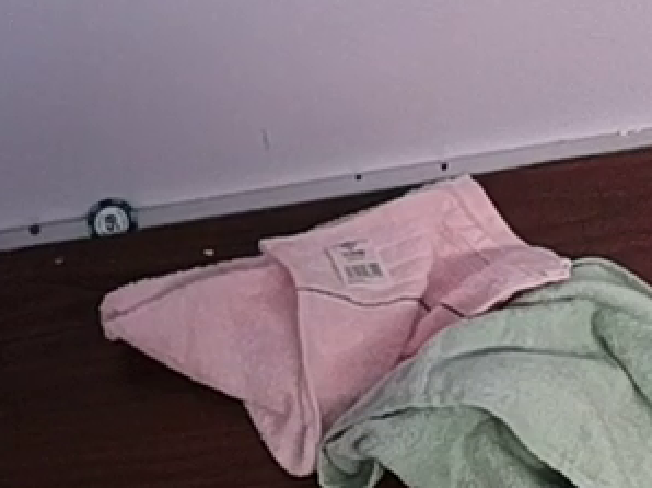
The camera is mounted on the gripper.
depth of the spot at (182, 233) = 21.2 in
depth of the spot at (587, 364) = 15.6 in
depth of the spot at (353, 88) = 20.6 in
depth of the spot at (222, 473) = 16.2 in
depth of the spot at (467, 436) = 14.1 in
